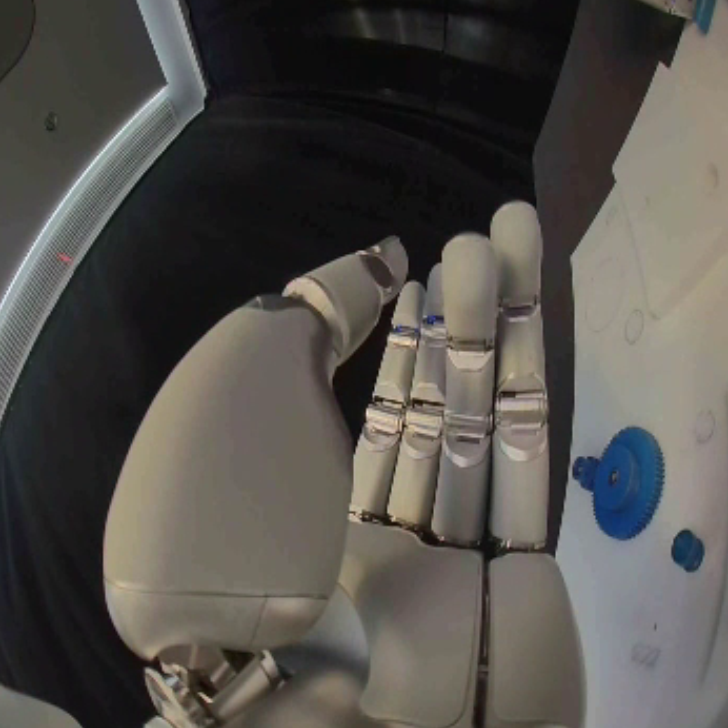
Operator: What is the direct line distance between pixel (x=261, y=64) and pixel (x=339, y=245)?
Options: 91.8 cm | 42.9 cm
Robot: 91.8 cm
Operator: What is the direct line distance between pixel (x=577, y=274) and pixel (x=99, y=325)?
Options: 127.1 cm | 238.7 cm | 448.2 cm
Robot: 127.1 cm
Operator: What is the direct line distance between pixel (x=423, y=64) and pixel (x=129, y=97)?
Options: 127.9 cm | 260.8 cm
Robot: 127.9 cm
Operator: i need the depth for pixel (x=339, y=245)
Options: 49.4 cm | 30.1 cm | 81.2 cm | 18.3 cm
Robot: 81.2 cm
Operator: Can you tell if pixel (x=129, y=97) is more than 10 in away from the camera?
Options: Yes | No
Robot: Yes
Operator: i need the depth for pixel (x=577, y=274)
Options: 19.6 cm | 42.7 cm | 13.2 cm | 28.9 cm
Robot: 28.9 cm
